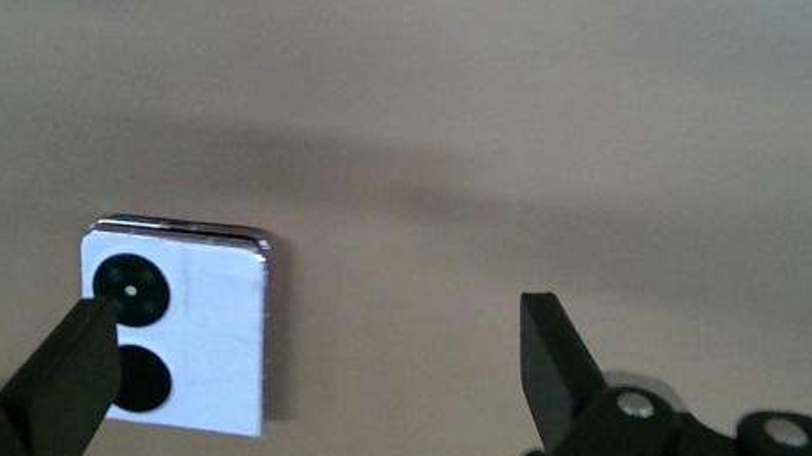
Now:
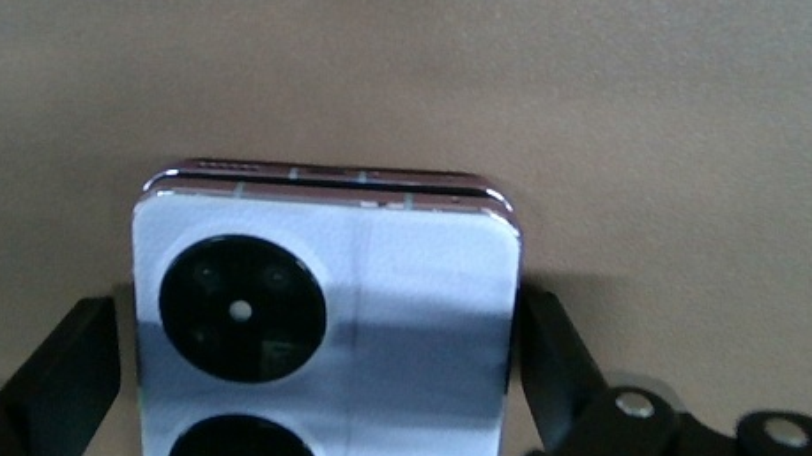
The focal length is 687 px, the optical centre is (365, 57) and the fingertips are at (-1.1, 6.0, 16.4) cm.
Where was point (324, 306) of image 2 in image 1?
[169, 290]
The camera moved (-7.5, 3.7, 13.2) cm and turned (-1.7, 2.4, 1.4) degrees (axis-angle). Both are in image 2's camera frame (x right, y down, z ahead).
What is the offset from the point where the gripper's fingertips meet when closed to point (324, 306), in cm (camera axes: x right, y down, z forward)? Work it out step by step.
In image 1: (169, 290)
Lens distortion: small
Without the rotation = (169, 290) rotated by (1.7, -2.4, -1.4) degrees = (145, 275)
Shift in x = 145 - 324 = -179 px
Pixels from centre = 145 - 365 = -220 px
Depth = (focal length * move right - pixels from centre * move ahead) / shift = (687 * (-7.5) - (-220) * 13.2) / (-179) = (-5152.5 - (-2904)) / (-179) = -2248.5 / (-179) = 12.6 cm
Right of the camera = (x - centre x) * depth / focal length = (324 - 365) * 12.6 / 687 = -0.8 cm
Down from the camera = (y - centre y) * depth / focal length = (306 - 57) * 12.6 / 687 = 4.6 cm
Offset = (right, down, depth) - fingertips = (-0.8, 4.6, 12.6) - (-1.1, 6.0, 16.4) = (0.3, -1.4, -3.8) cm
If I closed now, would that point be between the fingertips? maybe
